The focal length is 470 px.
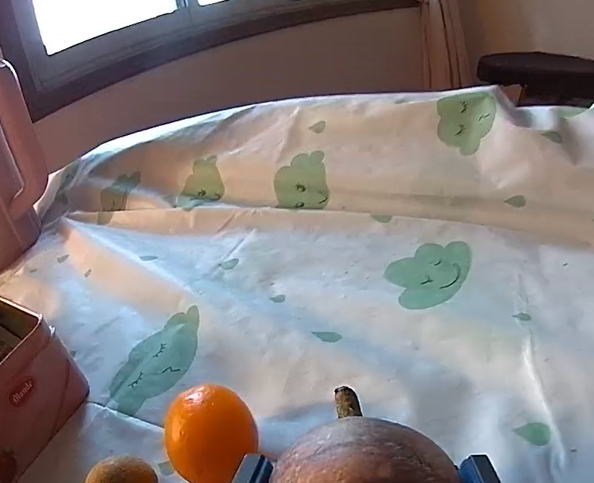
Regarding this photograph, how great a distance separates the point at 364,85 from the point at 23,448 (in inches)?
76.30

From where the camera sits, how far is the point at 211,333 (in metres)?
0.23

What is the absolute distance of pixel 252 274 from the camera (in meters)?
0.28

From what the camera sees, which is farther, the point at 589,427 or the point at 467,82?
the point at 467,82

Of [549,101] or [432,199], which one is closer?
[432,199]

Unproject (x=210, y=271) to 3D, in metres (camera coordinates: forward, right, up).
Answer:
(0.286, -0.054, -0.017)

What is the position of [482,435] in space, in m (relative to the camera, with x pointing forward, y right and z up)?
(0.144, 0.065, -0.067)

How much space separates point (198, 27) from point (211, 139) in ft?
3.93

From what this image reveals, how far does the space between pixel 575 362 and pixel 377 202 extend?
0.17 meters

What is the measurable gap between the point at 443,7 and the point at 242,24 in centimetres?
106.5

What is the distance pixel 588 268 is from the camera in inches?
8.33

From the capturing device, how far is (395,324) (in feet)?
0.69

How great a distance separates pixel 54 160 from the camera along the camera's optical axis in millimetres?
1125

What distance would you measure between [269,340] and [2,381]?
0.430 ft

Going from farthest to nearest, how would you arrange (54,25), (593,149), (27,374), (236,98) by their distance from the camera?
(236,98) → (54,25) → (593,149) → (27,374)

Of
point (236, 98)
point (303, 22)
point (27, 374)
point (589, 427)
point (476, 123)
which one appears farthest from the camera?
point (303, 22)

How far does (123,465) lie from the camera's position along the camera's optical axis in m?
0.15

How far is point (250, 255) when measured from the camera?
0.29 meters

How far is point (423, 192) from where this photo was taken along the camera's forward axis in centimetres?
29.4

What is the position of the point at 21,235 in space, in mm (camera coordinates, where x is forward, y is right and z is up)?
(440, -296, 22)

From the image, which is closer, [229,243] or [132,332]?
[132,332]

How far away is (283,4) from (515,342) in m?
1.73

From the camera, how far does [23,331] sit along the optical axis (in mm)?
253
